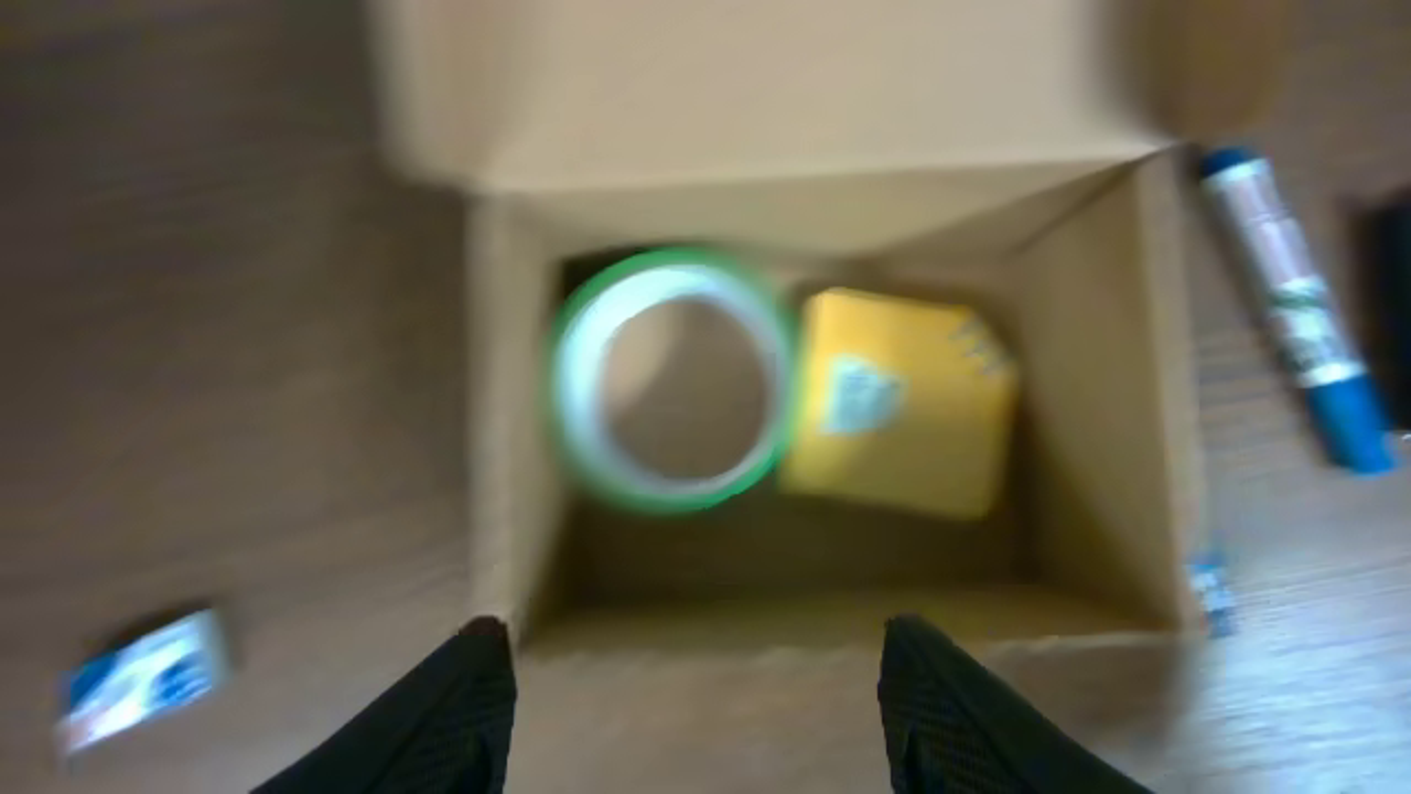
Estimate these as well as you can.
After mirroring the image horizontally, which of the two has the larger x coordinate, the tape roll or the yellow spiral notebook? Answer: The tape roll.
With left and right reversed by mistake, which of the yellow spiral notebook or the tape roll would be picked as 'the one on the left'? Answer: The yellow spiral notebook.
